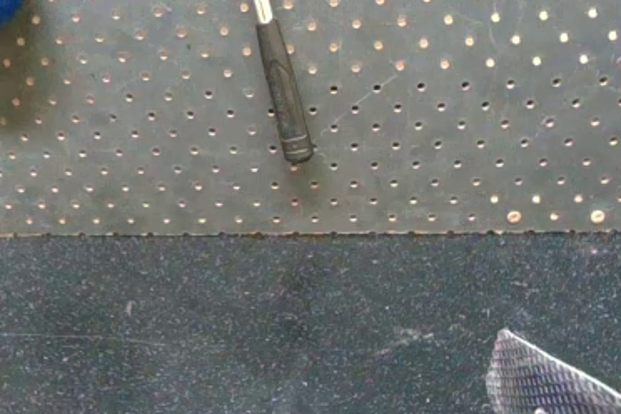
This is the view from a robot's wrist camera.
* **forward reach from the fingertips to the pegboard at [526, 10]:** 0.235 metres
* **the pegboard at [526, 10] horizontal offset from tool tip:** 0.137 metres right
